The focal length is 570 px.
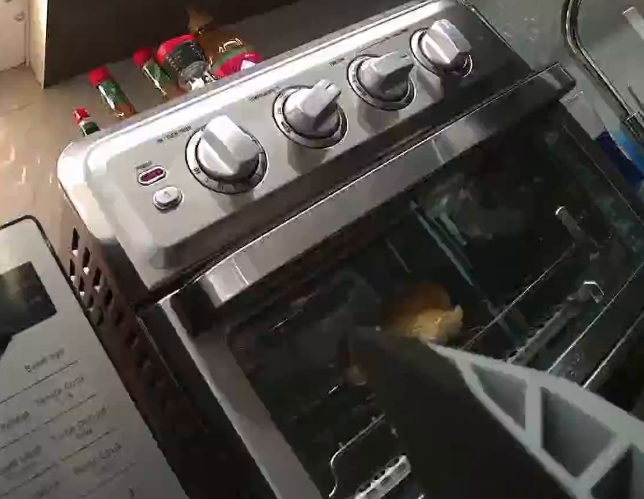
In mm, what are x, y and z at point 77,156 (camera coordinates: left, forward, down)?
(140, 312, -53)

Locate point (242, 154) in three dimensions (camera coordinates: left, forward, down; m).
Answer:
(0.042, 0.327, -0.054)

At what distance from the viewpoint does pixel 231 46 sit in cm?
62.3

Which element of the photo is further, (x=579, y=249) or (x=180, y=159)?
(x=579, y=249)

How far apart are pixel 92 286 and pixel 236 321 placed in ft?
0.315

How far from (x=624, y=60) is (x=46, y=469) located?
142.9 cm

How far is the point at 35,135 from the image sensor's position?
2.189 feet

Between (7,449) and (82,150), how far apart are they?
6.83 inches

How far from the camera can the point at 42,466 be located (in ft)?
0.745

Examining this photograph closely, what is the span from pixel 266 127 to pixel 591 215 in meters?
0.283

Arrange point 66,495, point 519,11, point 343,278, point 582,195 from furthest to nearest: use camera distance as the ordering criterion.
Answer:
point 519,11 → point 582,195 → point 343,278 → point 66,495

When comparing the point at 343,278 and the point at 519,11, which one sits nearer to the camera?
the point at 343,278

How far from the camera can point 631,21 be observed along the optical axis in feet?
4.541

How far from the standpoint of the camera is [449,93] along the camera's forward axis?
0.433 metres

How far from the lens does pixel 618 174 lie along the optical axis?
48.9cm

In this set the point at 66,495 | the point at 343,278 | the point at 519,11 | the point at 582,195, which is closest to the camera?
the point at 66,495

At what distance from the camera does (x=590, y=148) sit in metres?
0.492

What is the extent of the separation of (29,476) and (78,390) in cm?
4.2

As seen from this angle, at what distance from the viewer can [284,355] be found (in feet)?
1.142

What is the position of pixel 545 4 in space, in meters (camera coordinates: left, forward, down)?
(-0.511, 1.274, -0.530)

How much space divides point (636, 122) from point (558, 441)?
1.196 meters

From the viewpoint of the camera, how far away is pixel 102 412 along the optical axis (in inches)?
9.67

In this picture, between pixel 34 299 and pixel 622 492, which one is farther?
pixel 34 299
